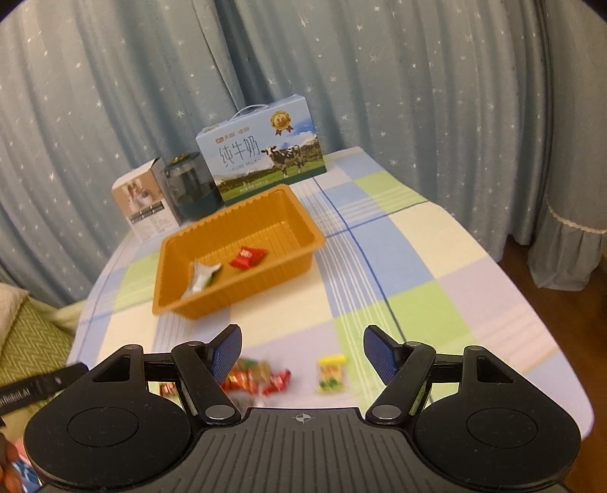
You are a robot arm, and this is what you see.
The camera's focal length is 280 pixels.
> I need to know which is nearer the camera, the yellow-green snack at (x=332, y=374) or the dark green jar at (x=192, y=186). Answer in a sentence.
The nearer to the camera, of the yellow-green snack at (x=332, y=374) and the dark green jar at (x=192, y=186), is the yellow-green snack.
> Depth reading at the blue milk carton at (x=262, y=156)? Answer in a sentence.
The depth of the blue milk carton at (x=262, y=156) is 64.2 centimeters.
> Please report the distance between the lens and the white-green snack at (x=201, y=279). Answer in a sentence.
From the viewpoint of this photo, the white-green snack at (x=201, y=279) is 45.8 centimeters away.
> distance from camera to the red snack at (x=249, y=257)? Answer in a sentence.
Along the camera's viewing axis, the red snack at (x=249, y=257) is 46.0 centimeters out.
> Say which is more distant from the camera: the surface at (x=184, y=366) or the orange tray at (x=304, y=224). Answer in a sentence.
Checking the surface at (x=184, y=366) against the orange tray at (x=304, y=224), the farther from the camera turns out to be the orange tray at (x=304, y=224).
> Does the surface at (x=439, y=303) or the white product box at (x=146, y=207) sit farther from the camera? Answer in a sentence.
Seen from the camera, of the surface at (x=439, y=303) and the white product box at (x=146, y=207) the further one is the white product box at (x=146, y=207).
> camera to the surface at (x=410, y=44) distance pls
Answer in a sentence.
The surface at (x=410, y=44) lies at roughly 68.1 centimeters from the camera.
